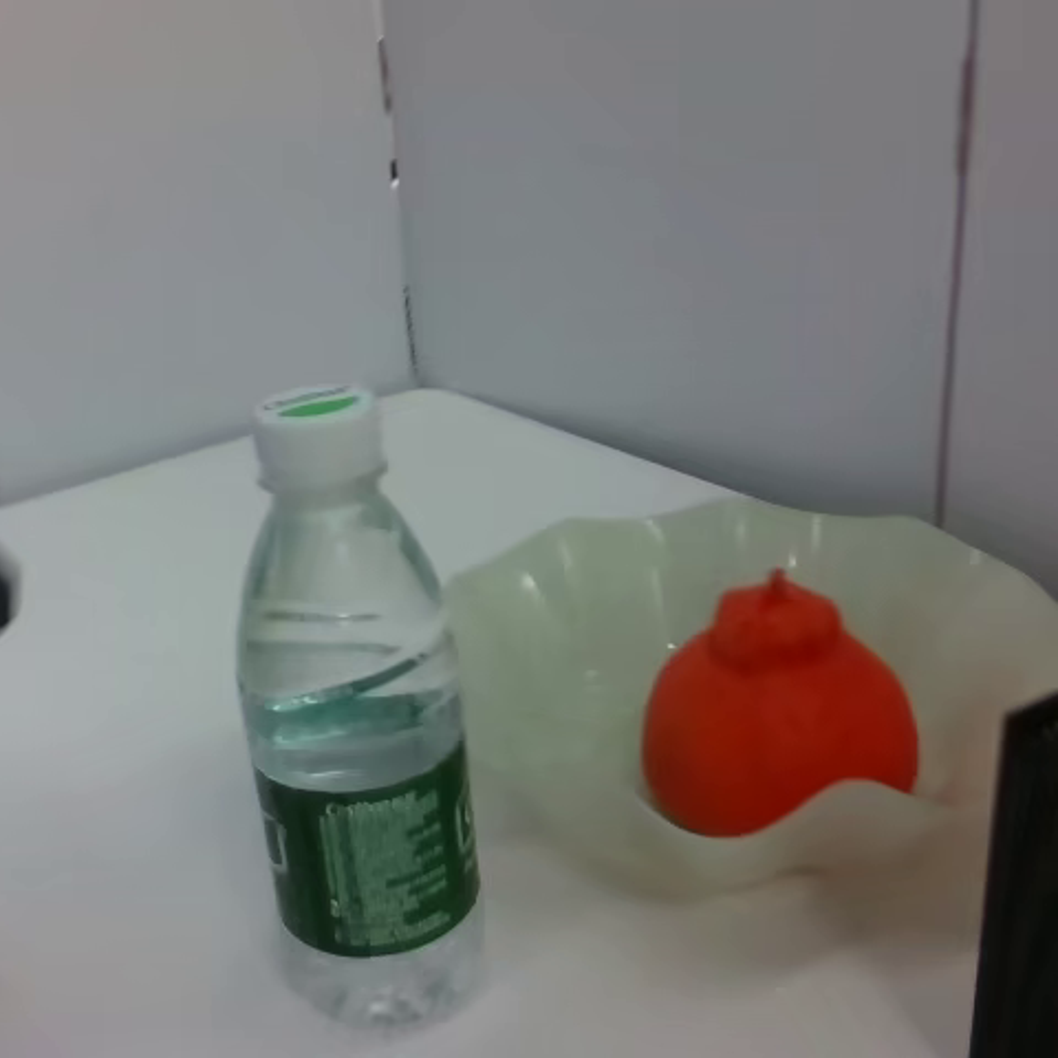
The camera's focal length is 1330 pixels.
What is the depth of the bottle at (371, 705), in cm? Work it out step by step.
Real size ≈ 5.6 cm
Opposite edges: (245, 720), (460, 695)
Apparent size = √((460 - 245)² + (720 - 695)²) = 216 px
Depth = focal length · real size / apparent size = 1330 · 5.6 / 216 = 34.5 cm
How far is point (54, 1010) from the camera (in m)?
0.396
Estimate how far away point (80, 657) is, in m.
0.606
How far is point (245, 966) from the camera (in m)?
0.403
